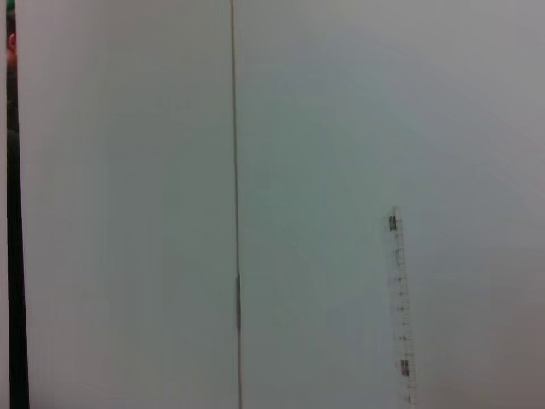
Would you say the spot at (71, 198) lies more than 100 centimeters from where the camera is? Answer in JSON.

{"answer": false}

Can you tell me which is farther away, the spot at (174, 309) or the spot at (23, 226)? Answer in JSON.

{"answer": "spot at (23, 226)"}

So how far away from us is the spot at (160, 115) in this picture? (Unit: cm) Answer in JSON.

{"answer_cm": 53.5}

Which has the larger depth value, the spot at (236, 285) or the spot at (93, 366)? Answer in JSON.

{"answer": "spot at (93, 366)"}

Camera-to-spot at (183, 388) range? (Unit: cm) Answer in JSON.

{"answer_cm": 52.1}

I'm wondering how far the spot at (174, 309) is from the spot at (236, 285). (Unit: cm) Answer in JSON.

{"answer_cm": 9.3}

